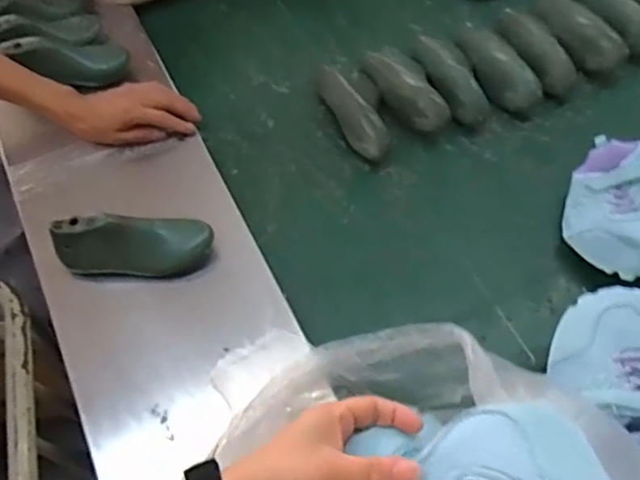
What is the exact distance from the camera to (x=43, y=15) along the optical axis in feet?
2.82

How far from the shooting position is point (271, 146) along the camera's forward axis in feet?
2.76

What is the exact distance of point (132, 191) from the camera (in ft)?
2.54

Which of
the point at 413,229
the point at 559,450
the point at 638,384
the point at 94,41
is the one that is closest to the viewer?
the point at 559,450

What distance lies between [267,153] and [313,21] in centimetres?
26.1

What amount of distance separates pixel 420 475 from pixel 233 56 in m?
0.71

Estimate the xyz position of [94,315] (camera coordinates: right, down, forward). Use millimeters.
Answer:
(-257, 86, 696)

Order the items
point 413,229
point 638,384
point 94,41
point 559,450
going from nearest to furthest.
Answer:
point 559,450 < point 638,384 < point 413,229 < point 94,41

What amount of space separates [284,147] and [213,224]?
0.17 m

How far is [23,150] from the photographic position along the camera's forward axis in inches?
33.31

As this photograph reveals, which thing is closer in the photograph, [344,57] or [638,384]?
[638,384]

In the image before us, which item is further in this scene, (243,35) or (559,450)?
(243,35)

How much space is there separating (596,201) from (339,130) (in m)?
0.35

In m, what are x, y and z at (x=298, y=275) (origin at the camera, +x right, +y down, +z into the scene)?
(-0.025, 0.043, 0.727)

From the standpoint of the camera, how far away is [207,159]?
31.54 inches

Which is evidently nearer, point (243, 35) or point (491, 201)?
point (491, 201)

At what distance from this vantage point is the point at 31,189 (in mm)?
772

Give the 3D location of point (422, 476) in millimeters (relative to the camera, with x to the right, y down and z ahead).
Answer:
(60, 139, 359)

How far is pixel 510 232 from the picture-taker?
0.77 metres

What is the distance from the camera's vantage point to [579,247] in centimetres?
73.0

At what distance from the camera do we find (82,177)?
2.574 ft

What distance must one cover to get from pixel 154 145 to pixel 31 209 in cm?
17.3
